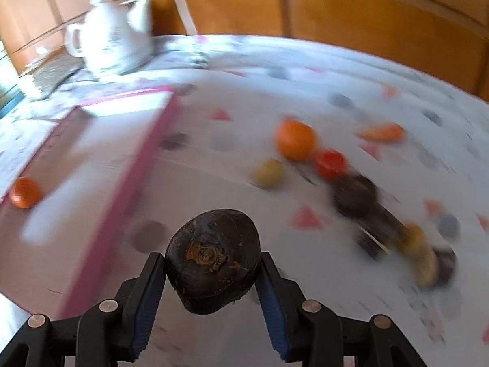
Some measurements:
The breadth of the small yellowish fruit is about 30 millimetres.
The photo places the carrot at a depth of 226 millimetres.
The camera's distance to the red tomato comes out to 202 millimetres.
